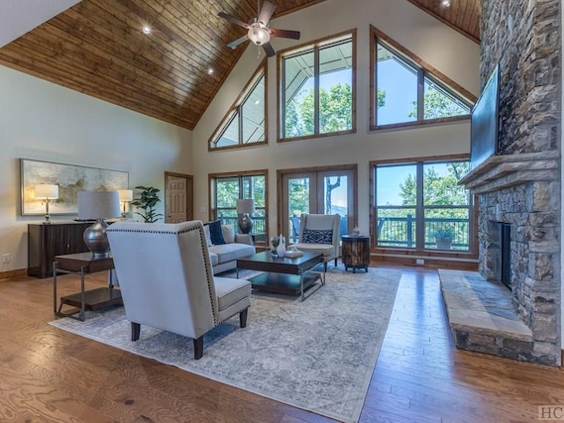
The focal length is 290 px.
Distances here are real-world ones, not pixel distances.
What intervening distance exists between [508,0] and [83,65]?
6.47m

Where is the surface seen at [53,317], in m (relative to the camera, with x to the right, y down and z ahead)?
(-2.37, 1.10, 3.03)

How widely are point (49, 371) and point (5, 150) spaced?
450 cm

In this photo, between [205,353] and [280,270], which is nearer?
[205,353]

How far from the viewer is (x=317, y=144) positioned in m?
6.66

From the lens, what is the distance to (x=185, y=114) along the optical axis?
7.88 meters

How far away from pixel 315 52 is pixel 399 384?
6.88m

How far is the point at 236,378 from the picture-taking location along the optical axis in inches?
74.3

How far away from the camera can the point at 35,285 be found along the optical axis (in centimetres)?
431

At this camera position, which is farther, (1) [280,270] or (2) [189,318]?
(1) [280,270]

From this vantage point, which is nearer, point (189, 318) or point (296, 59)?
point (189, 318)

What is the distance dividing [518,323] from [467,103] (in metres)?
4.42

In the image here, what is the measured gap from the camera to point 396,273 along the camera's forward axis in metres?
4.79

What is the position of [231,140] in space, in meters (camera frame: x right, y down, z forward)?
(-1.39, -1.97, 7.96)

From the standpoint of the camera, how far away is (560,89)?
6.57 ft

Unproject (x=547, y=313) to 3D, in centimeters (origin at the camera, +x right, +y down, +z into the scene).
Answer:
(188, 72, 201)

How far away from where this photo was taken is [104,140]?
6178mm

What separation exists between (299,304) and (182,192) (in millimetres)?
5954

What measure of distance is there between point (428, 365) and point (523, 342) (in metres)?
0.73

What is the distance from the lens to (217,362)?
2104 mm

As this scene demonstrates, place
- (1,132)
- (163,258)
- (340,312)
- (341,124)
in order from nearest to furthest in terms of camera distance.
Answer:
(163,258) < (340,312) < (1,132) < (341,124)

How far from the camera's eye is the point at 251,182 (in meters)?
7.65

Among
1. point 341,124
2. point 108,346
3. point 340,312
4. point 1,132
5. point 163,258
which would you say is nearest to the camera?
point 163,258
